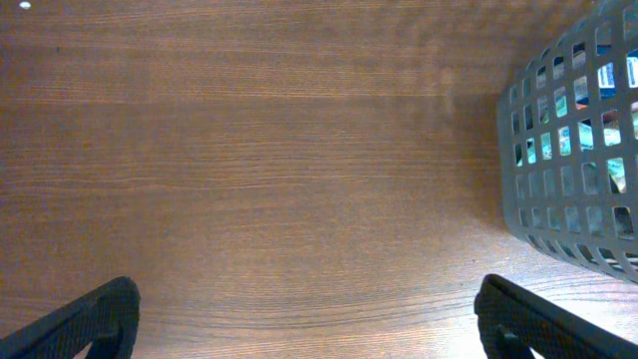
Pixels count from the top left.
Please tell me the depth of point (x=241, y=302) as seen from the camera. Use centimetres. About 36.3 centimetres.
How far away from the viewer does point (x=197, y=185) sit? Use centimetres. About 37.2 centimetres.
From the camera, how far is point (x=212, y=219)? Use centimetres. About 37.0 centimetres.
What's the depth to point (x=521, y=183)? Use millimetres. About 362 millimetres.
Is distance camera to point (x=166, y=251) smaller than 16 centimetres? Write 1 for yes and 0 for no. 0
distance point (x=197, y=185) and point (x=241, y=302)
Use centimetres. About 14.1 centimetres.
